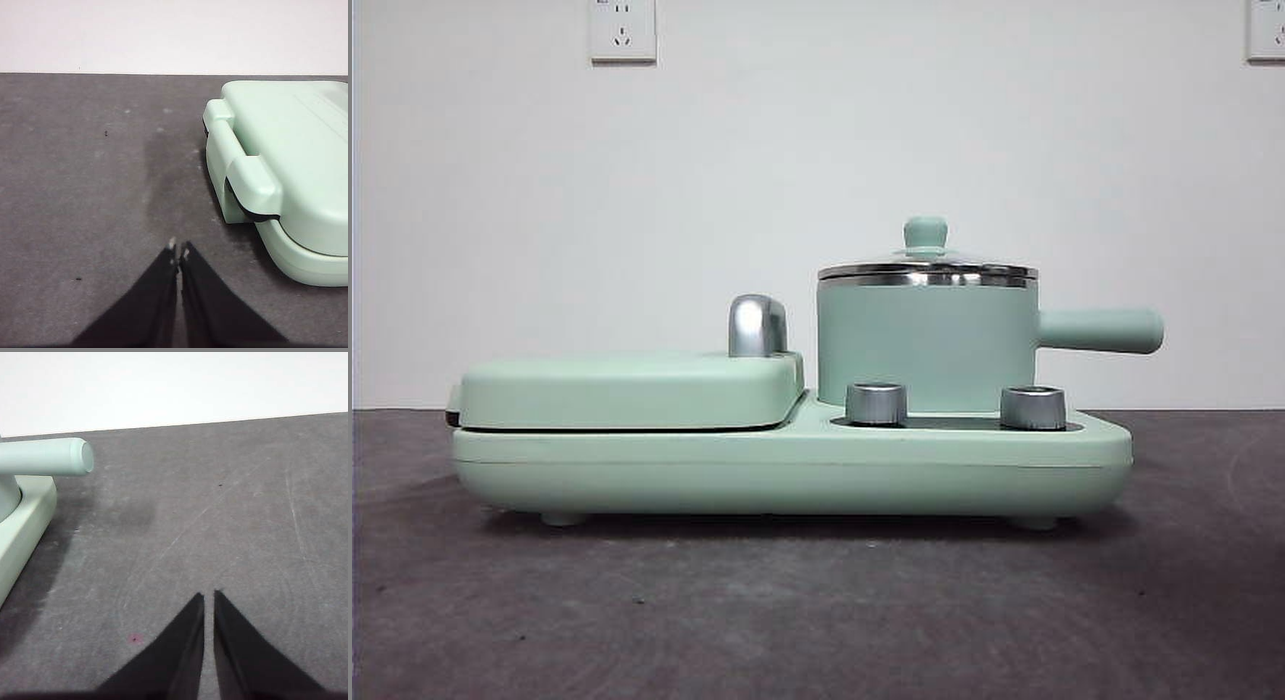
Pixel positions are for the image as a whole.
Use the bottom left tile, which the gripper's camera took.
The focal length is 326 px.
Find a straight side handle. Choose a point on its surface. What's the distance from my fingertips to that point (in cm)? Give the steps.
Where the fingertips would meet: pixel (210, 603), depth ≈ 12.3 cm
Straight side handle: pixel (38, 456), depth ≈ 26.2 cm
Ahead = object depth − fingertip depth = 26.2 − 12.3 = 13.9 cm
Right of the fingertips ≈ -13.6 cm
Down from the fingertips ≈ -8.5 cm
Total distance = √(ahead² + right² + down²) = √(13.9² + (-13.6)² + (-8.5)²) = 21.2 cm
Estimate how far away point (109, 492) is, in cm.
44.3
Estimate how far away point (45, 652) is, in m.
0.241
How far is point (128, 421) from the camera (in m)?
0.673
